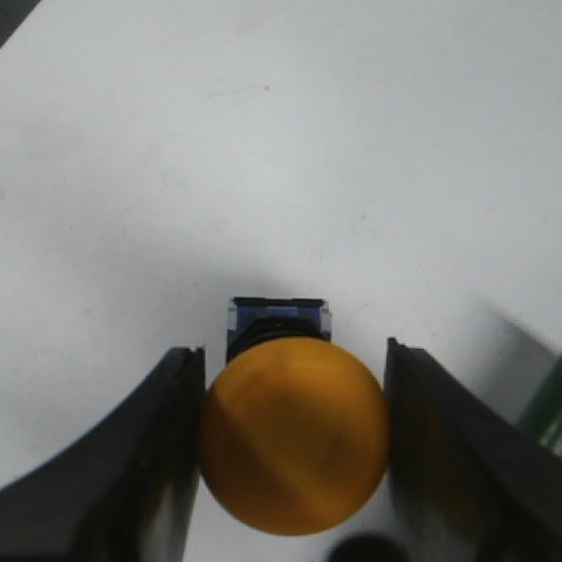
I'm about to grab the yellow button. How wide is it? -> approximately 37 mm
The yellow button or the white bench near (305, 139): which one is nearer the camera? -> the yellow button
Please estimate how far the white bench lies from the yellow button near (295, 436). -> approximately 156 mm
